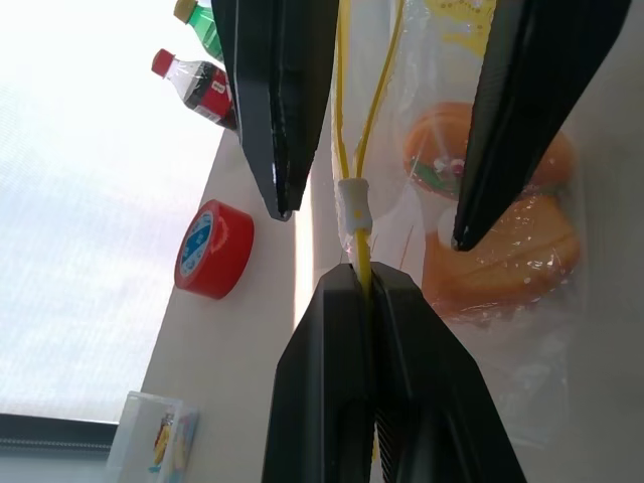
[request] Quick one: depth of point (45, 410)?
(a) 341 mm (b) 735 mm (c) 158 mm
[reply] b
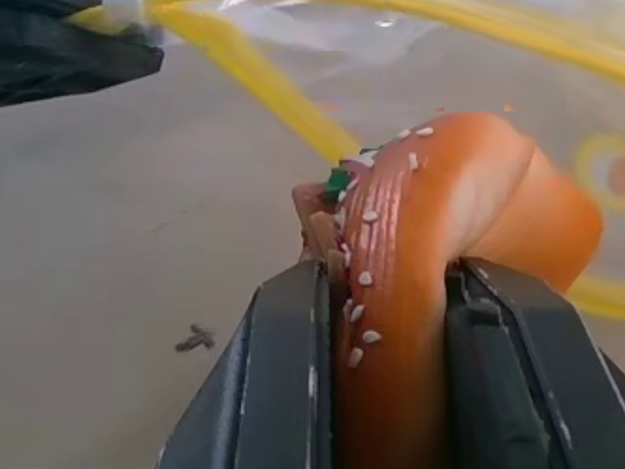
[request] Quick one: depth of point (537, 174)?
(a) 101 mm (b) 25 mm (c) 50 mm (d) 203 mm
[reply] a
